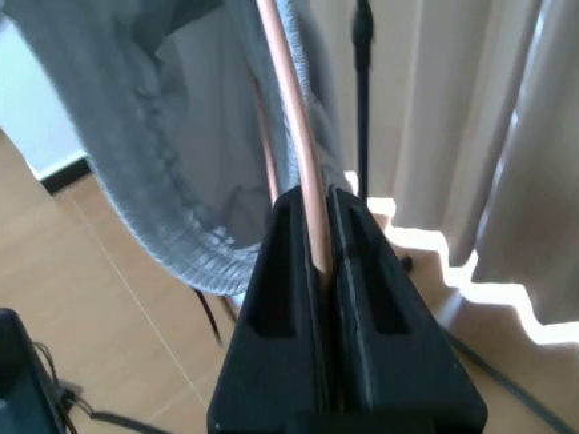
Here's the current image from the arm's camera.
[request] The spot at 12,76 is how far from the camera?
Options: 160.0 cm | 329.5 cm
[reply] 160.0 cm
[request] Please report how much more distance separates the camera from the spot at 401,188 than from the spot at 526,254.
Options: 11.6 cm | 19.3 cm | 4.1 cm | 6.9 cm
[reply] 19.3 cm
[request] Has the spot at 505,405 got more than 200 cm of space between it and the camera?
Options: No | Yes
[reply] No
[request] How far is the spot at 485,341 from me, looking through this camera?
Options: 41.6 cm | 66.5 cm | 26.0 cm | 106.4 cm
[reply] 106.4 cm
